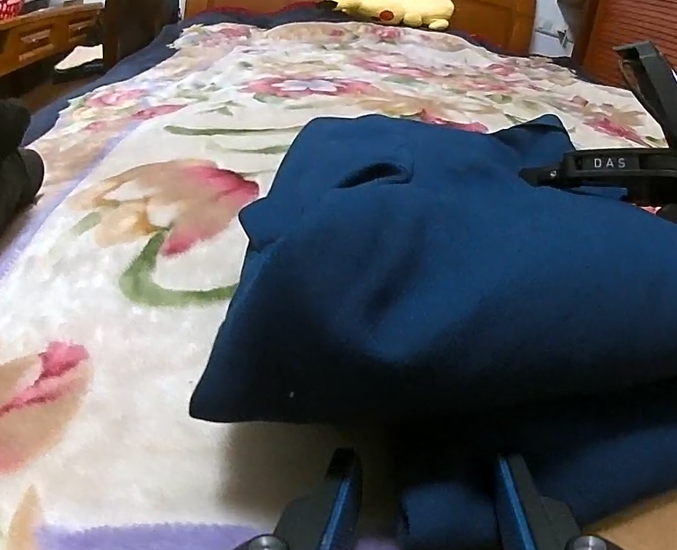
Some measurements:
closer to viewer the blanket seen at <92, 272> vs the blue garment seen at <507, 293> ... The blue garment.
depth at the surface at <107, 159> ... 38.3 cm.
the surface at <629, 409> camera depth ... 11.6 cm.
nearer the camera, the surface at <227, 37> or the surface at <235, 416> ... The surface at <235, 416>.
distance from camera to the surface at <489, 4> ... 161.1 cm.
